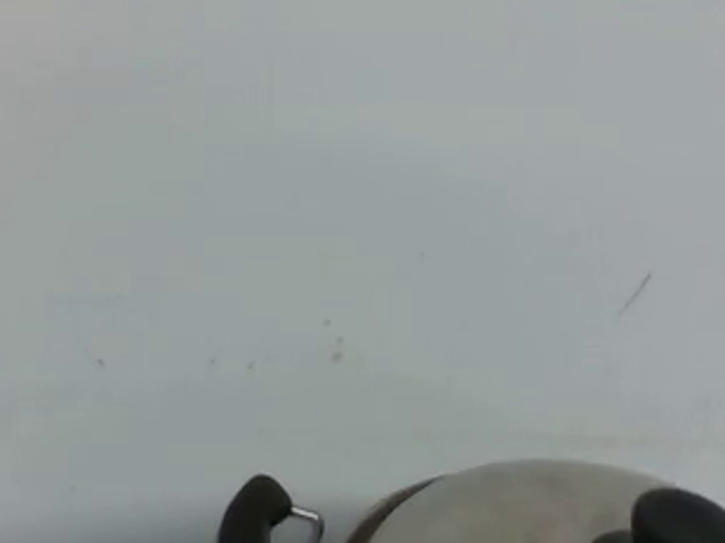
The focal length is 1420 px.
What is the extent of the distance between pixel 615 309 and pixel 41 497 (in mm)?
289

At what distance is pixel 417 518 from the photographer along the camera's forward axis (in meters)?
0.536

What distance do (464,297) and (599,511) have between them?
161 millimetres

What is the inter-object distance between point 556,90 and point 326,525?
9.72 inches

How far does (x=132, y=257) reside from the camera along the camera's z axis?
609 mm

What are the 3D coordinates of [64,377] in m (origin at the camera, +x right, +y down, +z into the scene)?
(-0.134, 0.047, 0.630)

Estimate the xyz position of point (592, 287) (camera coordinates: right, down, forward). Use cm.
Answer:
(10.8, 0.8, 68.7)

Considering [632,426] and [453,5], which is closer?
[453,5]

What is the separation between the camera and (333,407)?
0.682 m

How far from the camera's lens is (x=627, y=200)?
2.192 feet

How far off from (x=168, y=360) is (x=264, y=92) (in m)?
0.134

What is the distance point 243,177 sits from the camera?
606mm

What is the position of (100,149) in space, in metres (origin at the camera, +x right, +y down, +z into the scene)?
(-0.107, -0.050, 0.580)

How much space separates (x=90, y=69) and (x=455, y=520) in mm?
226

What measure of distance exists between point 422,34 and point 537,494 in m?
0.194

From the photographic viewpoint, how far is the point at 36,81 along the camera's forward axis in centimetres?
55.7

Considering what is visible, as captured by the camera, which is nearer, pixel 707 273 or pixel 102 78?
pixel 102 78

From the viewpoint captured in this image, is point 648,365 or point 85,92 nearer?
point 85,92

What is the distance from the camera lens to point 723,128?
0.663m

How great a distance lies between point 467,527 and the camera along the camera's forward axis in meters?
0.525

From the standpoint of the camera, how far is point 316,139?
0.607 m
